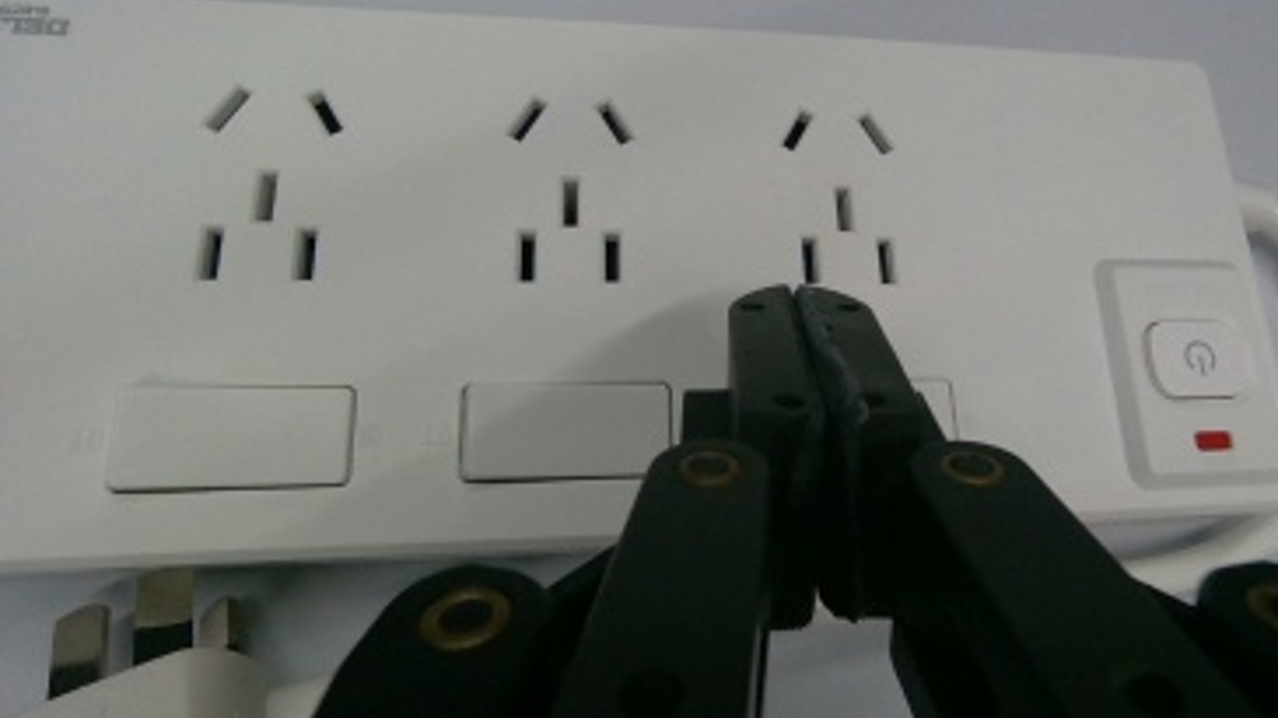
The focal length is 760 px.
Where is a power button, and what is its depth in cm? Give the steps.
Pixel: (1199, 348)
Opposite edges: (1199, 320), (1199, 397)
Span in the image = 397 − 320 = 77 px
Real span ≈ 1.3 cm
Distance from the camera = focal length × real span / span in the image = 760 × 1.3 / 77 = 12.8 cm
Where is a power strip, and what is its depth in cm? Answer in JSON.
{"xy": [390, 232], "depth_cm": 11.2}
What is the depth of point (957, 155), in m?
0.128
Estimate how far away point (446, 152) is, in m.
0.116
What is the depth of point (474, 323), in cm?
11.0
